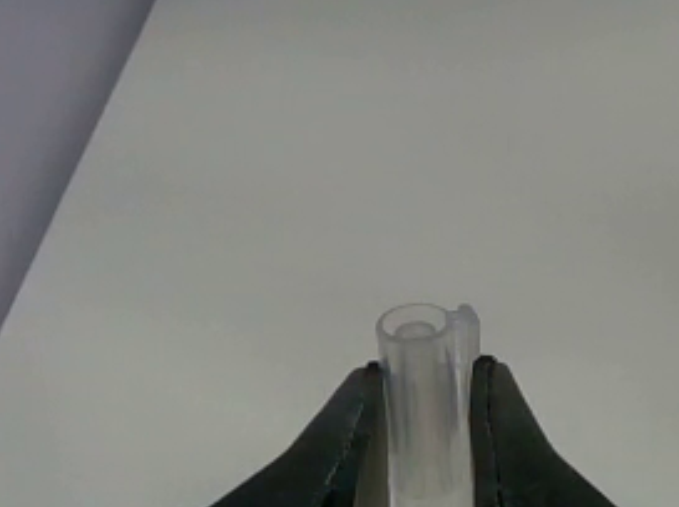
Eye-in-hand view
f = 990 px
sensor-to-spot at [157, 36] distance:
78.1 cm
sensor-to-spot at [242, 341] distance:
56.9 cm
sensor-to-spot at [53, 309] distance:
71.2 cm
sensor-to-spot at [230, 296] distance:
59.4 cm
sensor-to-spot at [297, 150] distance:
61.1 cm
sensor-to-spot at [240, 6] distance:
72.3 cm
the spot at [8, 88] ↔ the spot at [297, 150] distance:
26.6 cm
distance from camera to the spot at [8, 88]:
75.5 cm
